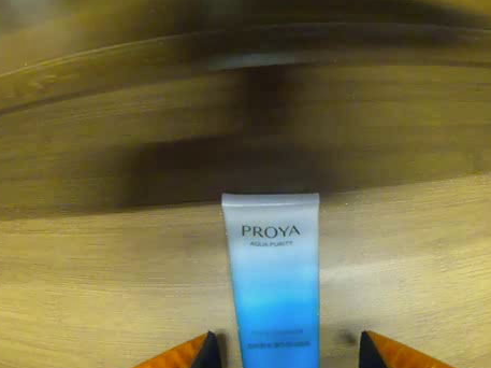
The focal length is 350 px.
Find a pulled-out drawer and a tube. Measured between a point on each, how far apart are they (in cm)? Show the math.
Pulled-out drawer: at (471, 264), depth ≈ 16.8 cm
Tube: at (276, 307), depth ≈ 12.9 cm
Gap across the image ≈ 10.4 cm
Depth gap = 16.8 - 12.9 = 3.9 cm
Distance = √(gap across the image² + depth gap²) = √(10.4² + 3.9²) = 11.1 cm
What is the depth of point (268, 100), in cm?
19.6
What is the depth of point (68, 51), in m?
0.079
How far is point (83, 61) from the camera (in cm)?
8.0
